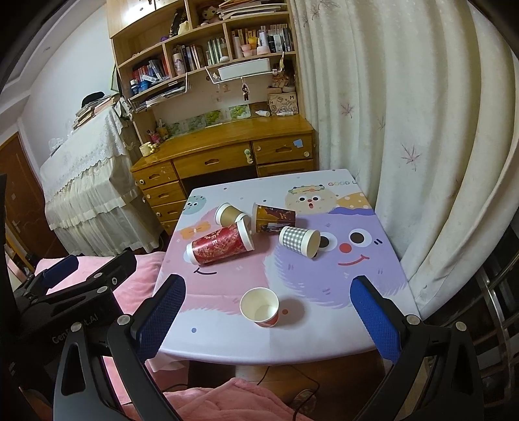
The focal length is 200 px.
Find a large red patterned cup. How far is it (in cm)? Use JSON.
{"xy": [231, 240], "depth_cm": 62.0}
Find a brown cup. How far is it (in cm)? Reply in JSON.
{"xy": [267, 218], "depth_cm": 68.0}
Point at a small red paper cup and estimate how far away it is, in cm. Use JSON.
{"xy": [260, 303], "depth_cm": 52.9}
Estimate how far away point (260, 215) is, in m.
0.680
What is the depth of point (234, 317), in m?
0.509
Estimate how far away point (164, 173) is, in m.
1.498
